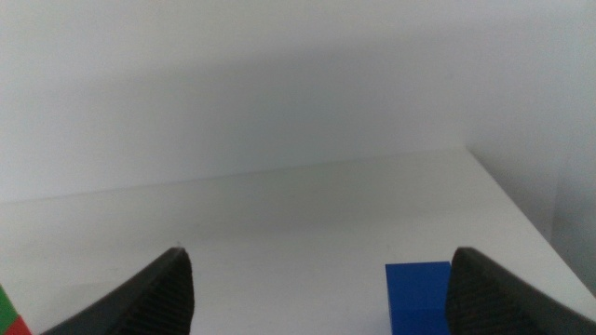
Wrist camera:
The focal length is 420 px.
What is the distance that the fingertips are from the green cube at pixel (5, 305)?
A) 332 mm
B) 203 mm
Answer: A
